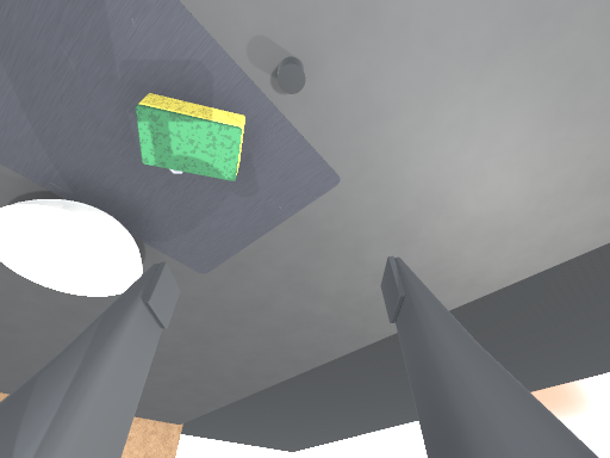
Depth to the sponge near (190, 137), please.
approx. 286 mm
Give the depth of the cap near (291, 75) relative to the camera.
approx. 261 mm
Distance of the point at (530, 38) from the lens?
approx. 269 mm
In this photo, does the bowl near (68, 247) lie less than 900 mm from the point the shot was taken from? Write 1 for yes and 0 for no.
1
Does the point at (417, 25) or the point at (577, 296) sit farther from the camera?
the point at (577, 296)
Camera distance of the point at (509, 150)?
approx. 347 mm
